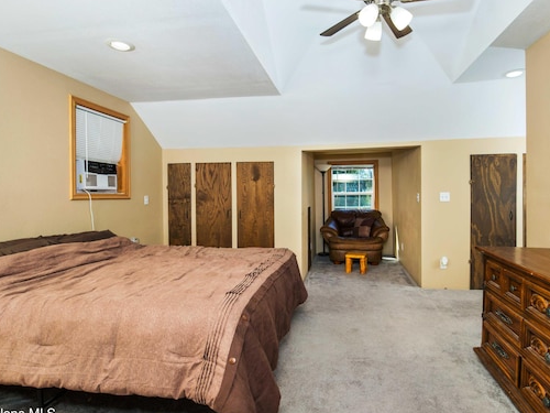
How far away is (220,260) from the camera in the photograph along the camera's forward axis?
8.06 ft

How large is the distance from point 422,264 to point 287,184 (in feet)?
7.15

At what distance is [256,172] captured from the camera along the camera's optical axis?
4.03 m

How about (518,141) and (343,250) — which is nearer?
(518,141)

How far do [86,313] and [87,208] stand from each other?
6.22 ft

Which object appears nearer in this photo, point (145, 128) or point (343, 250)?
point (145, 128)

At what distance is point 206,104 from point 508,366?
371cm

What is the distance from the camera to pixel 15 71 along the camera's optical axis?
2379 mm

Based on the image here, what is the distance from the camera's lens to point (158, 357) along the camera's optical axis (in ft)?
4.49

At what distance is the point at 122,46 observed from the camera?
2197 mm

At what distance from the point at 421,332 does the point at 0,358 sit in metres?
2.94

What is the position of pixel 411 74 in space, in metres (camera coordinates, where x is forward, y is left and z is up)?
(2.75, -1.45, 1.39)

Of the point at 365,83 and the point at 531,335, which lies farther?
the point at 365,83

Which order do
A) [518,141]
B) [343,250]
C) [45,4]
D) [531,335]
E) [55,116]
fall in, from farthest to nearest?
[343,250], [518,141], [55,116], [45,4], [531,335]

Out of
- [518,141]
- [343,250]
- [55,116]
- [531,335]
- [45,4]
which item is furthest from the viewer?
[343,250]

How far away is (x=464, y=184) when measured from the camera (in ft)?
11.4

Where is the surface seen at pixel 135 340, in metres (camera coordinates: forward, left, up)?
(1.40, 0.67, -0.65)

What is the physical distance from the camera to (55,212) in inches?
107

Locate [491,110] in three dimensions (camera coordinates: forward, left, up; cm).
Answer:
(301, -254, 113)

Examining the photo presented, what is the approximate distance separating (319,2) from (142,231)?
3.41 m

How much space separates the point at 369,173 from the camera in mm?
5669

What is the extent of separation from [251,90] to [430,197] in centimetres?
271

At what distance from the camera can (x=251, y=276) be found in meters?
1.95
